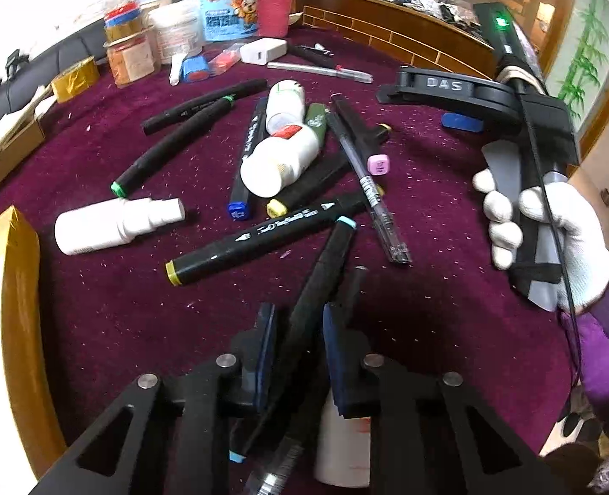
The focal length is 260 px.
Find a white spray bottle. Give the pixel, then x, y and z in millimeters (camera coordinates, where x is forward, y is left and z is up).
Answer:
(116, 225), at (129, 113, 13)

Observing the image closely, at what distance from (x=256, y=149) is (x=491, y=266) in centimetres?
18.5

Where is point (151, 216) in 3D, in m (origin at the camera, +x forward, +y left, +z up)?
(0.139, 0.092, 0.019)

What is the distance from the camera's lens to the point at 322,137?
19.7 centimetres

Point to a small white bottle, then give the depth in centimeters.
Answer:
(341, 445), 10.0 centimeters

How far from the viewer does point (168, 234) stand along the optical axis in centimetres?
15.2

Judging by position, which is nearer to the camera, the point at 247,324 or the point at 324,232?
the point at 247,324

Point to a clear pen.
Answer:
[371,189]

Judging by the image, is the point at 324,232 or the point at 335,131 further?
the point at 335,131

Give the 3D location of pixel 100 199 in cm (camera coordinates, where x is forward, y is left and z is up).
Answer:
(16.2, 16.2, 3.8)

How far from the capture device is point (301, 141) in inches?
6.31

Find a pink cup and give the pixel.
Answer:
(274, 1)

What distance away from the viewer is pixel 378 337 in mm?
131

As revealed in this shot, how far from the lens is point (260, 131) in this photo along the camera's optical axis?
0.621 ft

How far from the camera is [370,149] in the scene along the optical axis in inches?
6.34

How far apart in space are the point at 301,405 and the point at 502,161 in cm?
19.3

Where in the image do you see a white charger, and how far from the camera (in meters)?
(262, 50), 0.281 meters

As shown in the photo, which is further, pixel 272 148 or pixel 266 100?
pixel 266 100

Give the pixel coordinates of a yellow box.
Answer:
(0, 303)

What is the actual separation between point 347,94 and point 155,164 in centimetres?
22.0

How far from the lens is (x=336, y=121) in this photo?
196mm

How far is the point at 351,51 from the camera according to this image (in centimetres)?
32.4

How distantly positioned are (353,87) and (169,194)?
0.248 m
